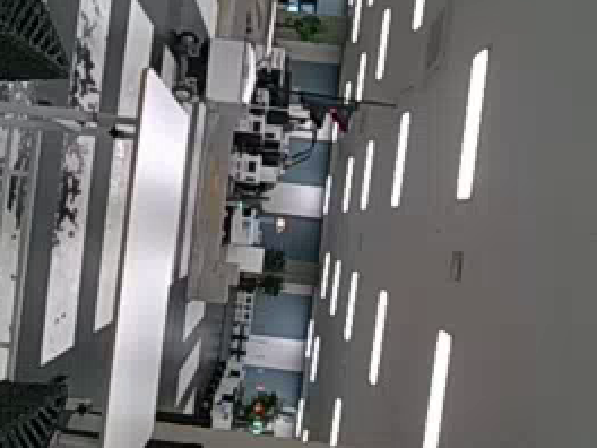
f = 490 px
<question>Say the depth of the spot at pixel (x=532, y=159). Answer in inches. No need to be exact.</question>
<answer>130 in.</answer>
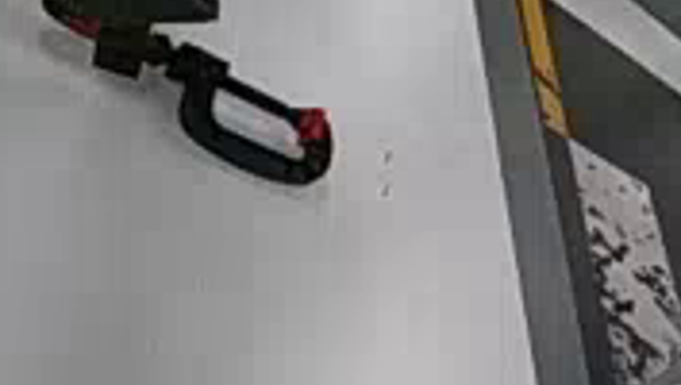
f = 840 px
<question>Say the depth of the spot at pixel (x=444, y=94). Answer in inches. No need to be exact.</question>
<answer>33 in.</answer>
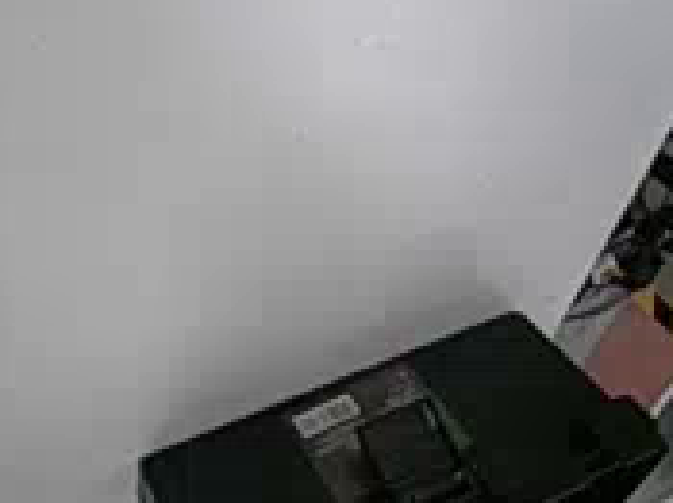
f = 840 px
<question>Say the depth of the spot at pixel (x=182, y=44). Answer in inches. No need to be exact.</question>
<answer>14 in.</answer>
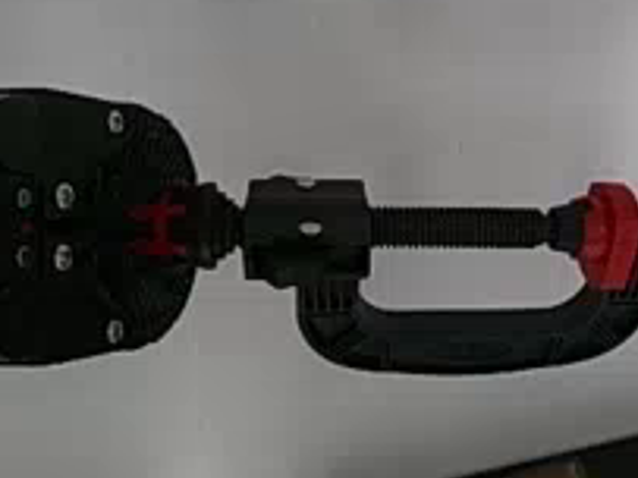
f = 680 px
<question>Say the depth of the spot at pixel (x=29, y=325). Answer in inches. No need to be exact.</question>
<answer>6 in.</answer>
